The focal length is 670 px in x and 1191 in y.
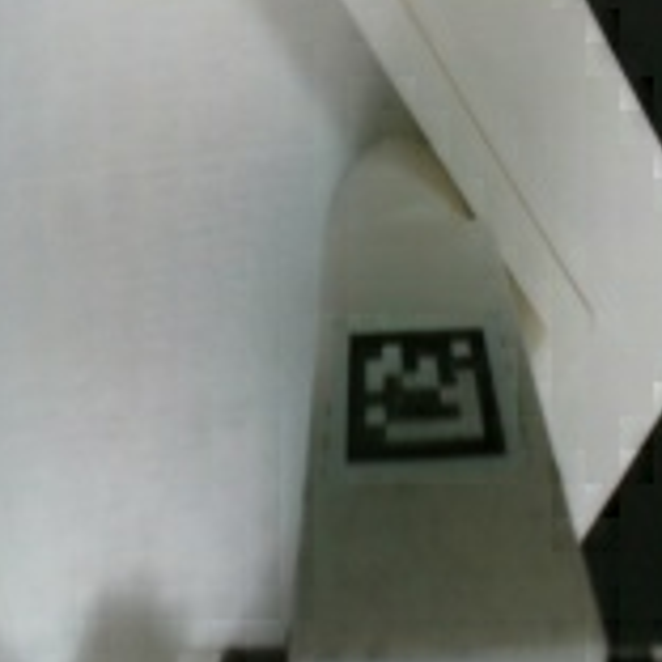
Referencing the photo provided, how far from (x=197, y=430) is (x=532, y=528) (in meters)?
0.105

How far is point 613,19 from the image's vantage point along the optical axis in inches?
5.62

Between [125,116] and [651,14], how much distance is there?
0.371ft

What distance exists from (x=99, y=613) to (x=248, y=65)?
3.44 inches

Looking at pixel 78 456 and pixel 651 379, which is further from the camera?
pixel 78 456

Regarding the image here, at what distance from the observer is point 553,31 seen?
0.380 ft

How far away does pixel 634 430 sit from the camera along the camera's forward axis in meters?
0.135

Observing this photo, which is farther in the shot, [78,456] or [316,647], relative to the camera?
[78,456]

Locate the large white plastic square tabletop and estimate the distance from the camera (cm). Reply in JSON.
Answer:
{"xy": [120, 256], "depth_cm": 15.2}

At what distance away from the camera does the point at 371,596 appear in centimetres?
6.8

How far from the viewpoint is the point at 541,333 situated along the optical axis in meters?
0.130

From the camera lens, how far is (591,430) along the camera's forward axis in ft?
0.443

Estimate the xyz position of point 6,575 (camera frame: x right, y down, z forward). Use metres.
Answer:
(-0.078, 0.033, 0.170)

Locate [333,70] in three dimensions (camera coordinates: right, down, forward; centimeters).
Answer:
(0.1, -3.1, 14.2)

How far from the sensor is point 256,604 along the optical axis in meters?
0.173

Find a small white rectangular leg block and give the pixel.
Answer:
(439, 511)

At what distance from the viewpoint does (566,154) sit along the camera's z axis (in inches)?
4.77

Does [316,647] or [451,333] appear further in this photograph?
[451,333]
